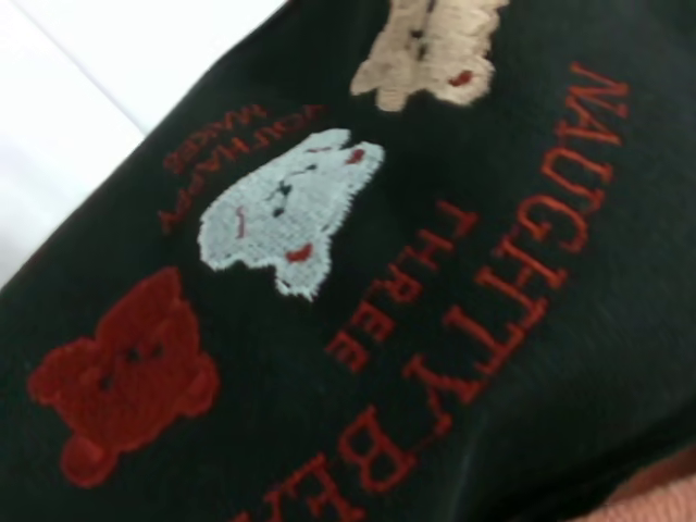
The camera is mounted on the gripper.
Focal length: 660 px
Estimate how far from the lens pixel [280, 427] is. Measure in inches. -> approximately 4.3 in
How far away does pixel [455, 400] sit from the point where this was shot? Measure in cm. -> approximately 10.0 cm
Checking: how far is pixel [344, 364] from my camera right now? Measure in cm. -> approximately 11.0 cm
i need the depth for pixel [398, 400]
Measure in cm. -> approximately 10.4 cm
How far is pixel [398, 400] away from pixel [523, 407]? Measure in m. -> approximately 0.019 m
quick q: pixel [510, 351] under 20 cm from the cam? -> yes
